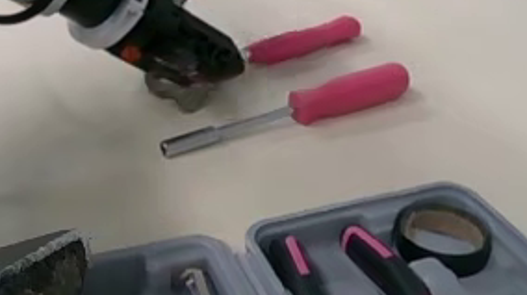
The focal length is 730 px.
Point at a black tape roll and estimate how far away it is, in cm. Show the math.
Pixel: (446, 219)
Edge pixels: (396, 222), (491, 252)
Size in pixels = √((491 − 396)² + (252 − 222)²) = 100 px
Physical size ≈ 4.3 cm
Depth = focal length × physical size ÷ size in pixels = 730 × 4.3 ÷ 100 = 31.4 cm
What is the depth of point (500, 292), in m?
0.300
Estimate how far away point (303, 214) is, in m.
0.321
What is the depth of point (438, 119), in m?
0.443
